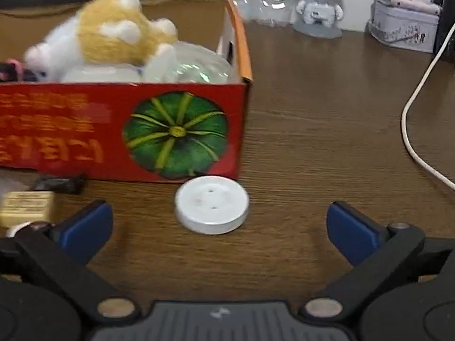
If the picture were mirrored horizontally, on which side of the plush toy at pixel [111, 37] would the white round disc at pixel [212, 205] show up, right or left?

Left.

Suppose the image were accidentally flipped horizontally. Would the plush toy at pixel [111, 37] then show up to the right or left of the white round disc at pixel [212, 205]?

Right.

